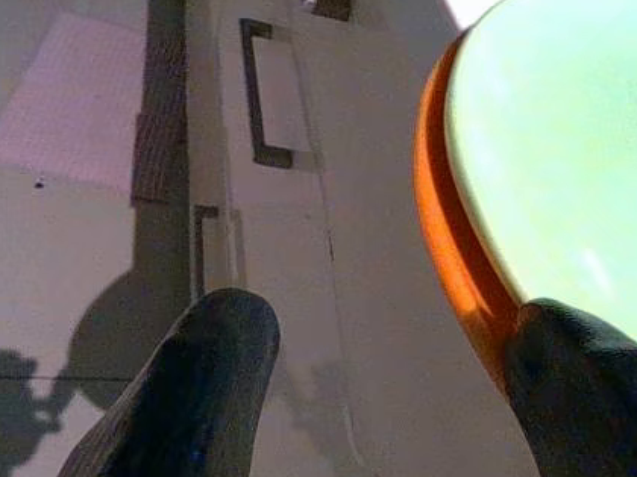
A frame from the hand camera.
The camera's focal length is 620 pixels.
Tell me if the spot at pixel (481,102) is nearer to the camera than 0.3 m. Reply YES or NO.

YES

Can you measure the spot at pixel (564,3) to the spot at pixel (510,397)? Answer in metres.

Best guess: 0.13 m.

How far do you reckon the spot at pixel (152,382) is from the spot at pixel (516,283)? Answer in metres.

About 0.08 m.

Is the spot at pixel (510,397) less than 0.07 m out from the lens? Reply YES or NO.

NO

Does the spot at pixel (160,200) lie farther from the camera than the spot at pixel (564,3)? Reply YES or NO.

YES

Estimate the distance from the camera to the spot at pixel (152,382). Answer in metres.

Close to 0.07 m.

